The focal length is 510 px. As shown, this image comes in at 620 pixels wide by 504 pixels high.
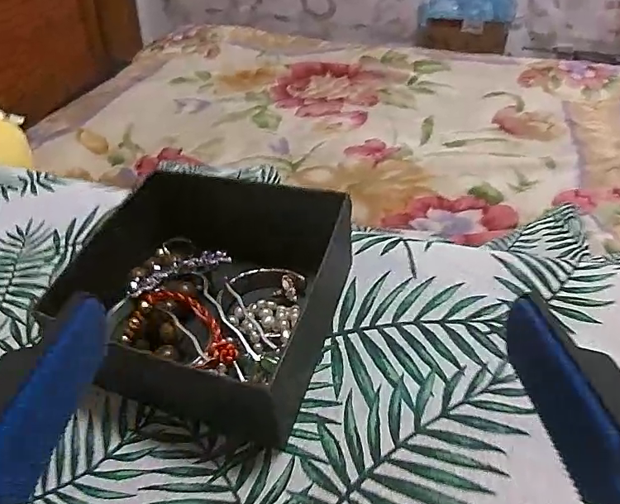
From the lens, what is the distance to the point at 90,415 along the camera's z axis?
243 mm

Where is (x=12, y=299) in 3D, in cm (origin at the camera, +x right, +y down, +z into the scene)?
(-20.1, 4.0, 30.6)

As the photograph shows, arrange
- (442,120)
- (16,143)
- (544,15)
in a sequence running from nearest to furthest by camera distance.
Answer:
1. (16,143)
2. (442,120)
3. (544,15)

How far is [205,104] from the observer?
1.109 metres

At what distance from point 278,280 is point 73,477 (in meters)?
0.163

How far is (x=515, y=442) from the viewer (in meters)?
0.217

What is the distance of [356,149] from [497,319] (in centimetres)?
69.6

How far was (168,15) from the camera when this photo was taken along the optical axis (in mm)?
2167

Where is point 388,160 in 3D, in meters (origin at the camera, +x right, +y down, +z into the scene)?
(0.140, -0.162, 0.892)

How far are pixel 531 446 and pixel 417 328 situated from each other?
92 mm

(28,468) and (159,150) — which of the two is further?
(159,150)

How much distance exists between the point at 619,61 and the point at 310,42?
47.17 inches

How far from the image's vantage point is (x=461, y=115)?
103.4 cm

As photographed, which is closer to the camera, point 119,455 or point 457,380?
point 119,455

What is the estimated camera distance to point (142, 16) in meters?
2.159

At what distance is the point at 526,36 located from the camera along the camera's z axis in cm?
178.5

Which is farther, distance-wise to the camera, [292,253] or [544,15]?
[544,15]

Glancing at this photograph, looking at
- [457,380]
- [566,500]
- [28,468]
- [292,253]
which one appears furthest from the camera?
[292,253]

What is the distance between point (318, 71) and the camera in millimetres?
1217

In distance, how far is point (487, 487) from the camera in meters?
0.203

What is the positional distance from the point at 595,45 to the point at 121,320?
2065 mm

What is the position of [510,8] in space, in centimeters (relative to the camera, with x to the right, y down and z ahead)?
(77.2, -89.2, 166.4)

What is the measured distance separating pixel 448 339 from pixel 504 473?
84mm
